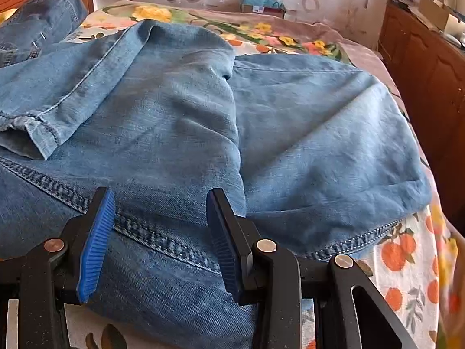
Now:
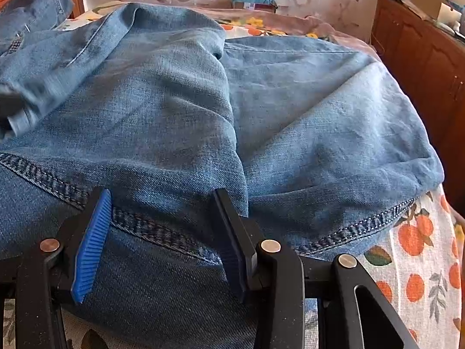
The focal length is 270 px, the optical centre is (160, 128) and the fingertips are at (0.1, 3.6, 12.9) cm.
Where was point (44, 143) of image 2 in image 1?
[63, 153]
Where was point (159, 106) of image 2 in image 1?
[172, 127]
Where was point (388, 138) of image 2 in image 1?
[381, 160]
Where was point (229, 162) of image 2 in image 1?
[232, 179]
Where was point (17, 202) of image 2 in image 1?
[40, 214]
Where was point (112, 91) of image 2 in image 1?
[130, 111]
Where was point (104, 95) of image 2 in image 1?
[121, 114]
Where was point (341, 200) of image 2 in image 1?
[329, 222]
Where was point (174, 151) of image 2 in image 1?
[184, 167]
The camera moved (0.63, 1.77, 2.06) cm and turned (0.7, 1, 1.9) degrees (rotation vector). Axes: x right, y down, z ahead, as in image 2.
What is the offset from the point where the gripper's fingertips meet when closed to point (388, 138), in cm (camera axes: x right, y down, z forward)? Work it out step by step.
Match in image 1: (381, 160)
Lens distortion: too large to triangulate
Depth ≈ 17.3 cm
Right of the camera ≈ 20.0 cm
Down from the camera ≈ 0.9 cm
Offset = (right, down, depth) - fingertips = (20.0, 0.9, 17.3) - (0.1, 3.6, 12.9) = (19.9, -2.7, 4.4) cm
Between the fingers? no
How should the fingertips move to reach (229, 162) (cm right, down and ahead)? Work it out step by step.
Match in image 1: (232, 179)
Lens distortion: too large to triangulate
Depth ≈ 13.8 cm
Right of the camera = (x - centre x) × depth / focal length = (229 - 160) × 13.8 / 270 = 3.5 cm
Down from the camera = (y - centre y) × depth / focal length = (162 - 128) × 13.8 / 270 = 1.7 cm
Offset = (right, down, depth) - fingertips = (3.5, 1.7, 13.8) - (0.1, 3.6, 12.9) = (3.4, -1.9, 0.9) cm
Between the fingers? maybe
